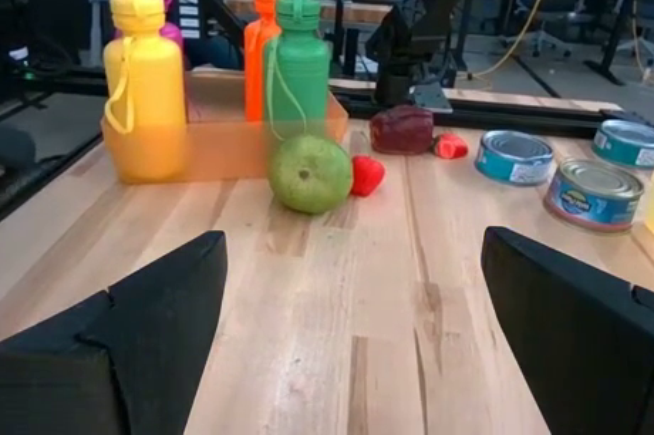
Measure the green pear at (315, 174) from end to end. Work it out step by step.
Physical span ~ 7.7 cm
Edge pixels: (267, 174), (351, 174)
Span in pixels = 351 - 267 = 84 px
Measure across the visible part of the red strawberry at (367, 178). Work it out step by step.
Physical span ~ 4.0 cm
Edge pixels: (367, 195), (369, 157)
Span in pixels = sqrt((369 - 367)**2 + (195 - 157)**2) = 38 px
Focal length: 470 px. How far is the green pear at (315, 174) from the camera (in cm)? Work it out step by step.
Distance = focal length * physical span / span in pixels = 470 * 7.7 / 84 = 43.1 cm
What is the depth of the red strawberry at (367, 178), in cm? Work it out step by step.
Distance = focal length * physical span / span in pixels = 470 * 4.0 / 38 = 49.5 cm
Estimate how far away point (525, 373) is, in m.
0.090
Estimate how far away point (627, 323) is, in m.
0.063
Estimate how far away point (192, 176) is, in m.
0.491
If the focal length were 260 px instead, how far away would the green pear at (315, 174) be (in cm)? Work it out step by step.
Distance = focal length * physical span / span in pixels = 260 * 7.7 / 84 = 23.8 cm
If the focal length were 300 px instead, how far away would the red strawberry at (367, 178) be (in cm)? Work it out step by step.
Distance = focal length * physical span / span in pixels = 300 * 4.0 / 38 = 31.6 cm
